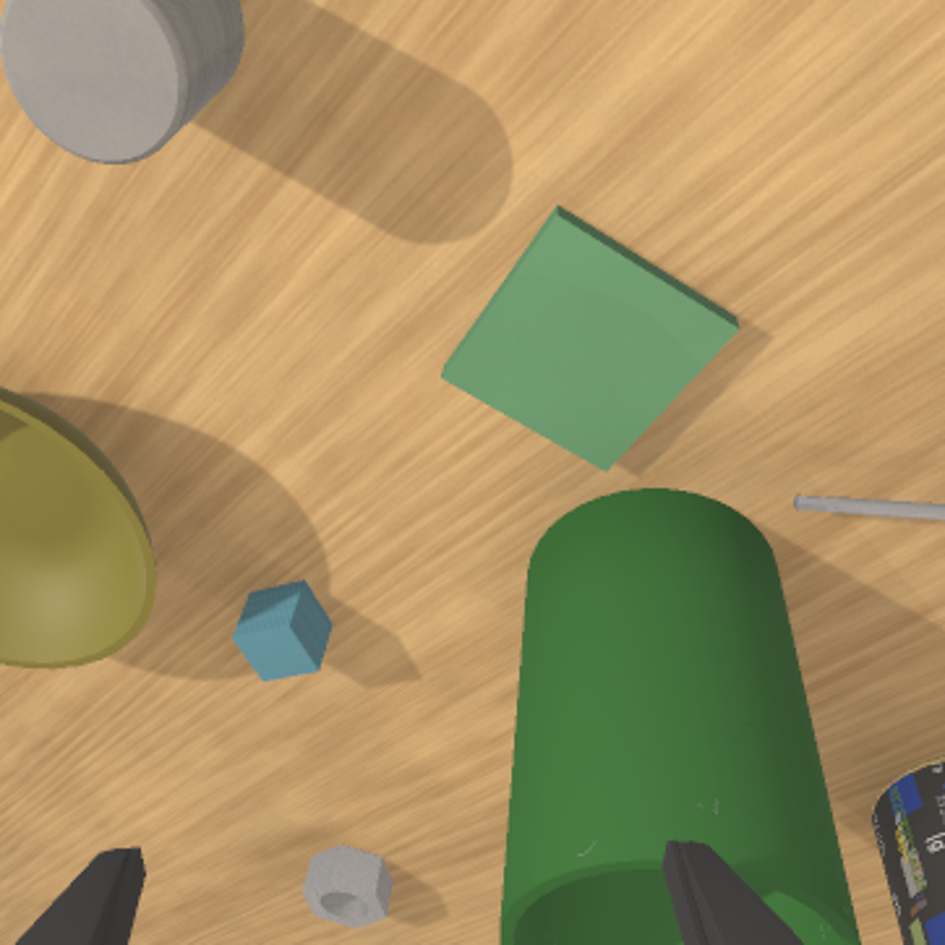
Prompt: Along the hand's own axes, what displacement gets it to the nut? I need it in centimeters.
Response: 1.8 left; 23.7 down; 17.5 forward

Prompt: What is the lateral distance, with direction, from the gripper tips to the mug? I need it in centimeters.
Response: 5.4 right

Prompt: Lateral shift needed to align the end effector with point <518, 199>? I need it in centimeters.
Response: 2.8 right

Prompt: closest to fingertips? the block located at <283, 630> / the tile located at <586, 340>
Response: tile

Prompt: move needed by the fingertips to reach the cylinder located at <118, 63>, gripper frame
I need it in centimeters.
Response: 5.2 left; 7.9 up; 11.3 forward

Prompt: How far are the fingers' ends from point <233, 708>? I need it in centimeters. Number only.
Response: 24.7

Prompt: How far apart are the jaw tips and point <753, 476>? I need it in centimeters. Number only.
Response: 17.5

